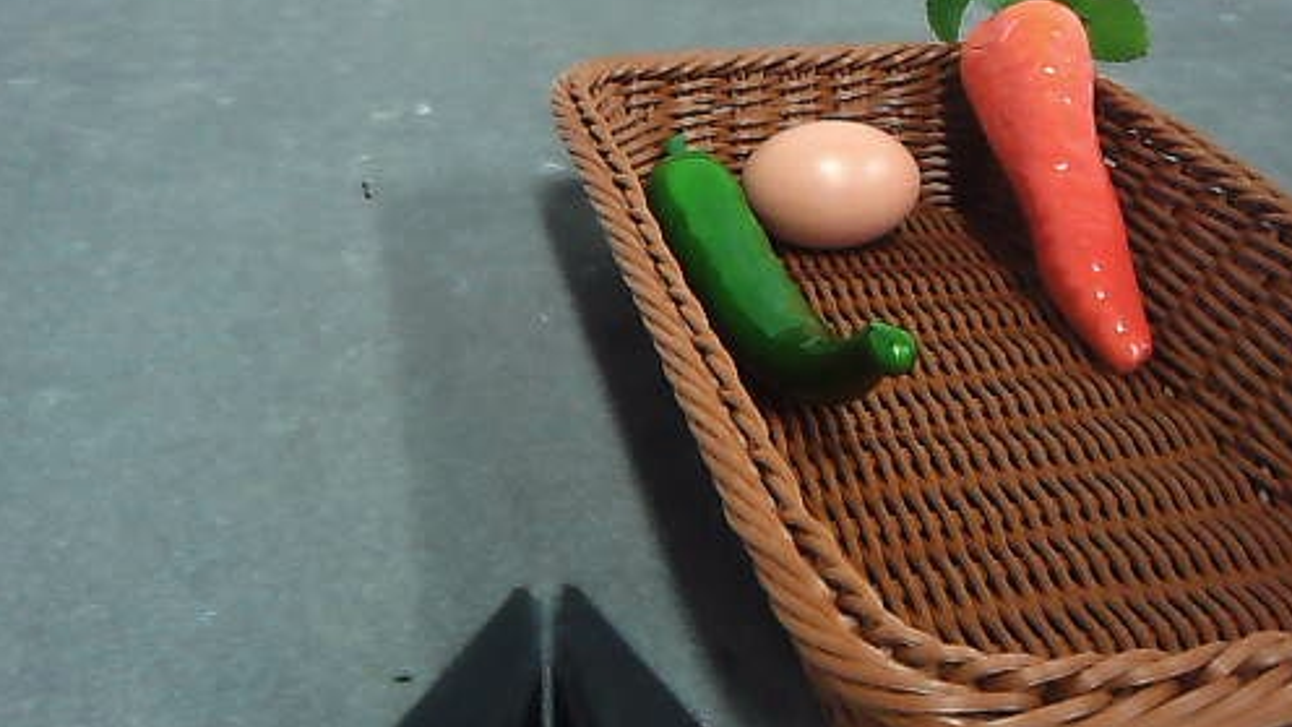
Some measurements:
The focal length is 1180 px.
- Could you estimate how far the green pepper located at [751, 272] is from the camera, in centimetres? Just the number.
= 34.5
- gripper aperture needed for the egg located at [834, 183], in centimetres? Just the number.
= 5.9
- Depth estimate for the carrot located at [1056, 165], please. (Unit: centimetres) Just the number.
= 37.5
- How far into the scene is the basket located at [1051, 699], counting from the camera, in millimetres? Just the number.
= 186
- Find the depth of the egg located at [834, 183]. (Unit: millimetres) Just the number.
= 387
